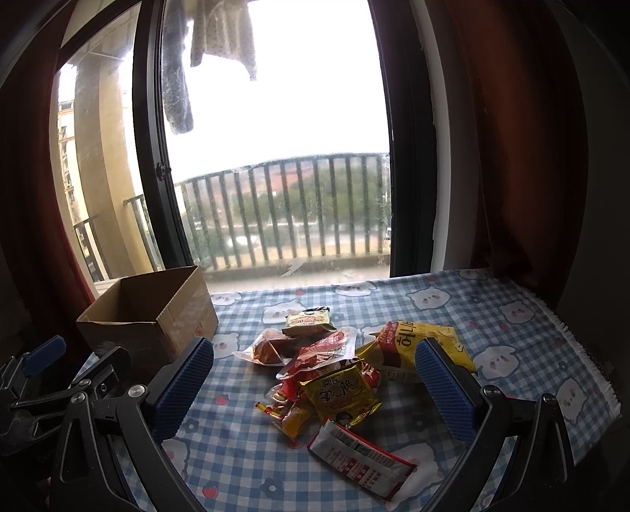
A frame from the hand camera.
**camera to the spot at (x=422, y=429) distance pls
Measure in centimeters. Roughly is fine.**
25 cm or so.

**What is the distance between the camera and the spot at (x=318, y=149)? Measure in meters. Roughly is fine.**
Around 0.66 m.

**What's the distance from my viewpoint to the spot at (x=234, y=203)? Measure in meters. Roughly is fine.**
The spot at (x=234, y=203) sits about 0.73 m away.

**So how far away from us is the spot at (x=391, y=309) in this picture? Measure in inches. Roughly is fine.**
20 in.

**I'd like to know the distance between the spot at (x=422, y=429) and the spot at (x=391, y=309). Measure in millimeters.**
Around 279 mm, point to point.

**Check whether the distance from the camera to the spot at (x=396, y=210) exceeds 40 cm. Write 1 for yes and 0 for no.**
1

